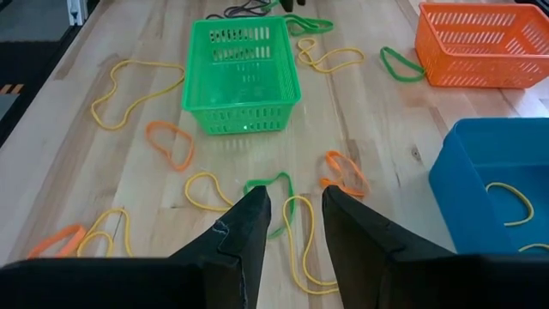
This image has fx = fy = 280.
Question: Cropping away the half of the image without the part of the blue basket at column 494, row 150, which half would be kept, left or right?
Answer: right

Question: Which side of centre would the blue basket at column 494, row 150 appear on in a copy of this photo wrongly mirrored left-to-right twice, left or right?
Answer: right

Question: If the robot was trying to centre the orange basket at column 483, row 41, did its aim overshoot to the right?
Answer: no

